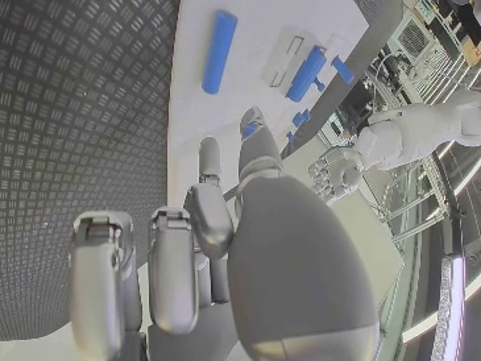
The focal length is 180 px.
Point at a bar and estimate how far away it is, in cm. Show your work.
Position in the image: (219, 52)
Edge pixels: (211, 94), (227, 12)
Size in pixels = sqrt((227 - 211)**2 + (94 - 12)**2) = 84 px
Physical size ~ 5.0 cm
Depth = focal length * physical size / size in pixels = 180 * 5.0 / 84 = 10.7 cm
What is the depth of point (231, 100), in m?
0.182
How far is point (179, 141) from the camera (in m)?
0.173
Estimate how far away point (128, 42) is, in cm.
7.7
